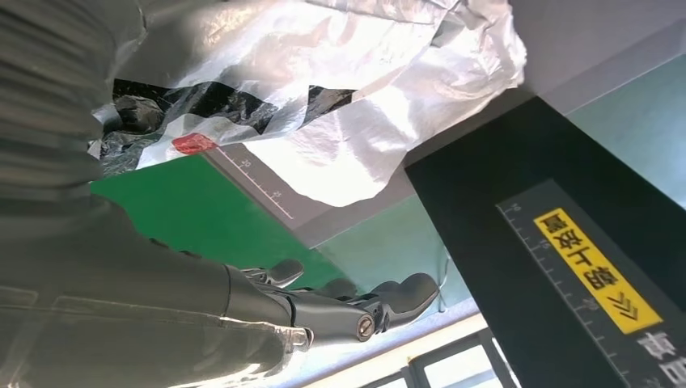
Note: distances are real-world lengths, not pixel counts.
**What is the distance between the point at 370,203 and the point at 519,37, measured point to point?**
It comes to 21.4 centimetres.

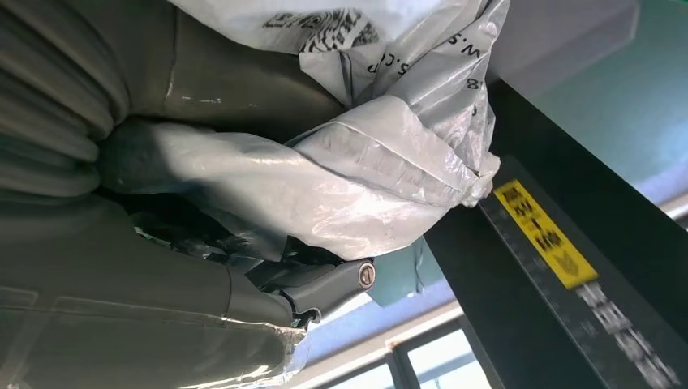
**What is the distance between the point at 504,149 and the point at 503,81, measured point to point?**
It comes to 7.9 centimetres.

